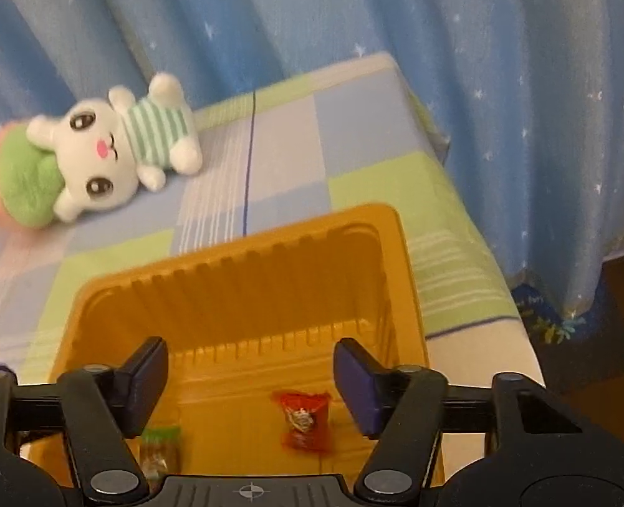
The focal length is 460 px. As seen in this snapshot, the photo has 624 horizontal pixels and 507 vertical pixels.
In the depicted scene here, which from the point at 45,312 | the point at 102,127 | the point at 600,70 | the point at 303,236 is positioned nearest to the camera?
the point at 303,236

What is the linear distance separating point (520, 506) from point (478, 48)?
2.380 feet

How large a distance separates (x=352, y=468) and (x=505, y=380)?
161 millimetres

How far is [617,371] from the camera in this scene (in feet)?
2.846

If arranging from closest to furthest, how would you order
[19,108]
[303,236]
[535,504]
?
[535,504], [303,236], [19,108]

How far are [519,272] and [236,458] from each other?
3.122 feet

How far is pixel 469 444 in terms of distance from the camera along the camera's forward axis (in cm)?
19.5

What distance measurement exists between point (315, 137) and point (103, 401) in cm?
40.2

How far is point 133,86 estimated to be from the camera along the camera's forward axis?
0.599 m

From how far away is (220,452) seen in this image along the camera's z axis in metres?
0.254

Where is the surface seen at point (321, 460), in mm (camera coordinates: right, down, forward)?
(8, 111, 234)

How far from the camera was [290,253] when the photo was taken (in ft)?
0.865

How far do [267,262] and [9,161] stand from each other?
1.226 feet

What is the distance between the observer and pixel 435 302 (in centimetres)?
28.0

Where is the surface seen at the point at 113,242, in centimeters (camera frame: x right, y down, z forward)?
(-20.0, -1.0, 44.3)

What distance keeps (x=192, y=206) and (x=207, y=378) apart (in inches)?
7.90

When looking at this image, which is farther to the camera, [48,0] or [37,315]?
[48,0]

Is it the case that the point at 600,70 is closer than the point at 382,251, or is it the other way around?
the point at 382,251

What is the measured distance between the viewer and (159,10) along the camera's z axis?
0.554 meters

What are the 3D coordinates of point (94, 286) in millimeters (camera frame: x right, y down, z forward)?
(-144, 23, 288)

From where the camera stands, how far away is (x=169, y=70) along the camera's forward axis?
0.608m

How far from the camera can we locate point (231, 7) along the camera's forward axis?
58.9 cm
